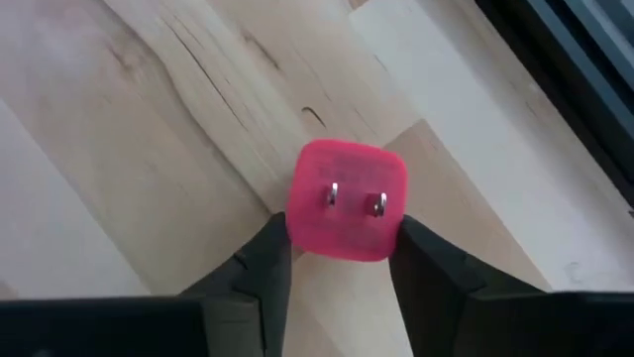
From the camera, how far is the small pink plug block at (348, 198)? about 4 inches
I'd like the distance from the camera to the spot at (593, 19). about 5 inches
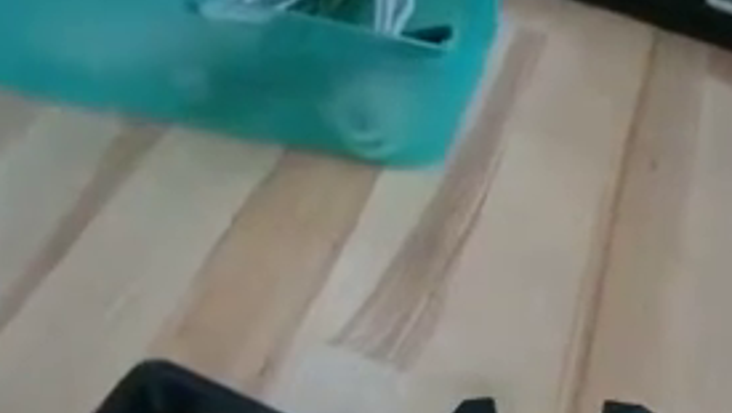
From the camera, how far is the green bin at (408, 41)? about 13 inches
I'd like the distance from the camera to the spot at (270, 105). about 14 inches
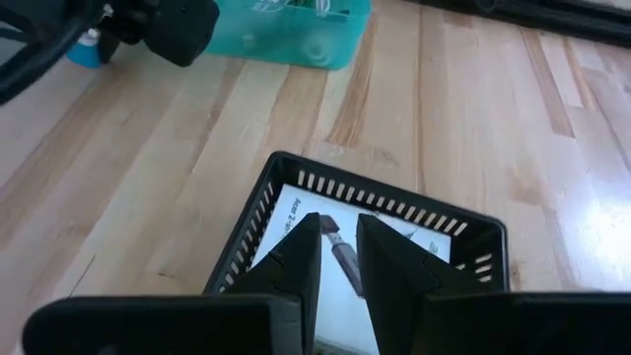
From the camera, how far is the basket at (375, 197)? about 8 inches
I'd like the distance from the camera to the spot at (589, 114). about 14 inches
